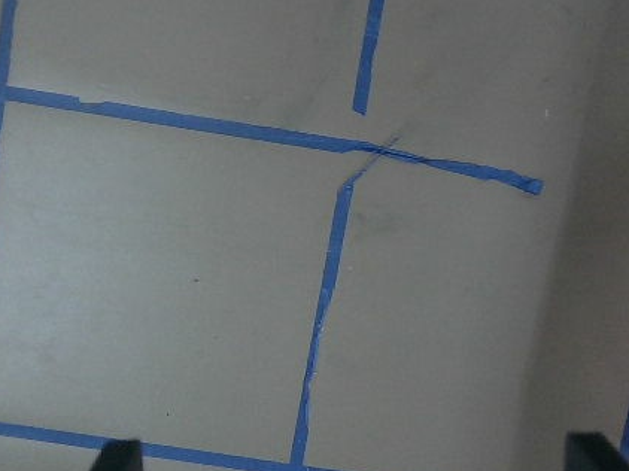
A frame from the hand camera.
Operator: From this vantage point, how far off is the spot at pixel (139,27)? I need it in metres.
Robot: Somewhere near 0.451 m.
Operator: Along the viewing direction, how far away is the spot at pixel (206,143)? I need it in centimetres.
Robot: About 46.5 cm from the camera.
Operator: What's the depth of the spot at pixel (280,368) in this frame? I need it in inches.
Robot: 19.4 in from the camera.
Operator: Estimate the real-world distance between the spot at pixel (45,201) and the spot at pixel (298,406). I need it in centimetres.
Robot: Roughly 22.6 cm in a straight line.
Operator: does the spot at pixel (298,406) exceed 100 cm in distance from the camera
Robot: Nope.
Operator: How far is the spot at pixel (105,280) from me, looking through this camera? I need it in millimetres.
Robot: Depth: 477 mm.
